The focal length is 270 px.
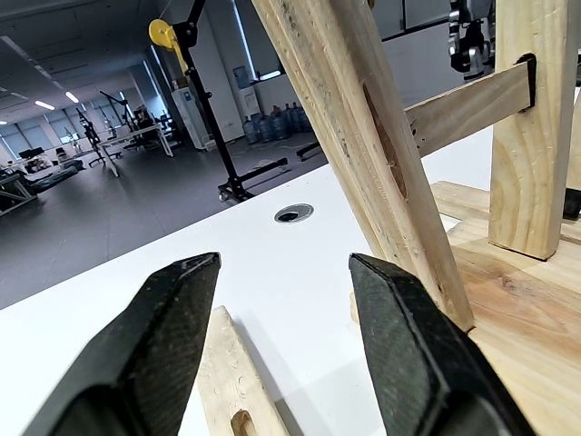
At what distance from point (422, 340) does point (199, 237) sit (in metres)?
0.40

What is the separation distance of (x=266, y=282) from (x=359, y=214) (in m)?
0.16

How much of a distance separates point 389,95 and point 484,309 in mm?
145

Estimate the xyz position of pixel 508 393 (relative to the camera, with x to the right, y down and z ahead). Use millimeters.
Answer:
(39, 28, 49)

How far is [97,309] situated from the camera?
0.32m

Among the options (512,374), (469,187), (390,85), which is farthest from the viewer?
(469,187)

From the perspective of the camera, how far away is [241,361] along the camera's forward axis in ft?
0.60

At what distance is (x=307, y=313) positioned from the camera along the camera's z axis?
0.769 feet

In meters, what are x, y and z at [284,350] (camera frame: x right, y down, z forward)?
(-0.005, 0.086, 0.210)

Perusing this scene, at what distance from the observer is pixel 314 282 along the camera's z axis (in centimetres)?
26.5

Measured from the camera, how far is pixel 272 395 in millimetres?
182

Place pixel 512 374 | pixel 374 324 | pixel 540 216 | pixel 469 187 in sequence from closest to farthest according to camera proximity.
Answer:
pixel 374 324
pixel 512 374
pixel 540 216
pixel 469 187

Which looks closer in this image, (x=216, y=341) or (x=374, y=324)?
(x=374, y=324)

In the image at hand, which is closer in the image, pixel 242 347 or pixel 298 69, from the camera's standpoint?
pixel 298 69

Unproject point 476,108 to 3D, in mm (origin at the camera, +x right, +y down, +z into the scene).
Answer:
(94, -66, 141)

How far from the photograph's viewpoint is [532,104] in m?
0.16

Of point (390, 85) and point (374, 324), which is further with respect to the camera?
point (390, 85)

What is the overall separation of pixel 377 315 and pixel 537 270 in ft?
0.60

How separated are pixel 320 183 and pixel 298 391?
0.35m

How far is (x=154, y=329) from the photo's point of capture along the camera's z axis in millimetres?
59

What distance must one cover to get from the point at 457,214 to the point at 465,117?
17.0cm

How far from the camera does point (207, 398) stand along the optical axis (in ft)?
0.55

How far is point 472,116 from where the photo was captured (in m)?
0.14
